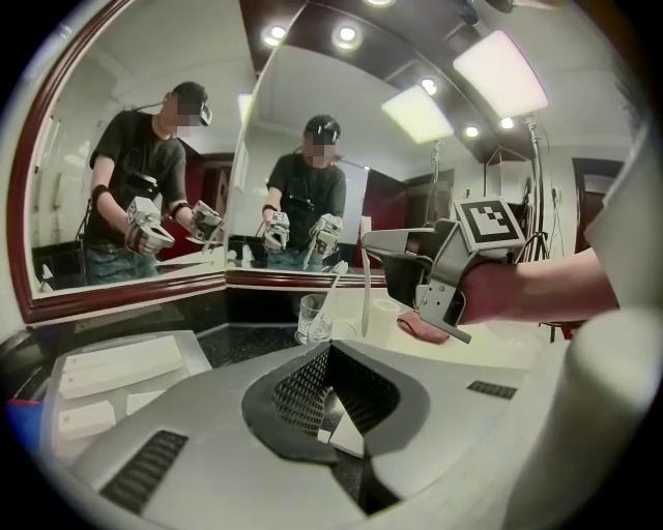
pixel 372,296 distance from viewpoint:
43 centimeters
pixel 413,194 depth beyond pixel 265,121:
65 centimeters
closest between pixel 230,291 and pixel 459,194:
Pixel 230,291
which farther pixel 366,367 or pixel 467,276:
Pixel 467,276
